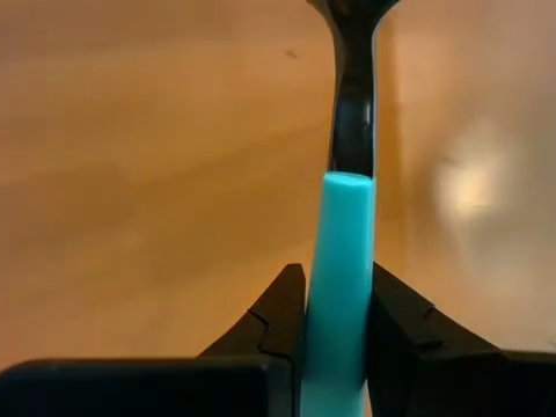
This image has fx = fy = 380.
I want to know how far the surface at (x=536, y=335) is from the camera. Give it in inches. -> 8.1 inches.
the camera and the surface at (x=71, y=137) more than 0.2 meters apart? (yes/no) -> No.
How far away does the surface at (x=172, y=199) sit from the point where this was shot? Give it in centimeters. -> 11.3 centimeters.
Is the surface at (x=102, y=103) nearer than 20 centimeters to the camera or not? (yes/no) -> Yes.
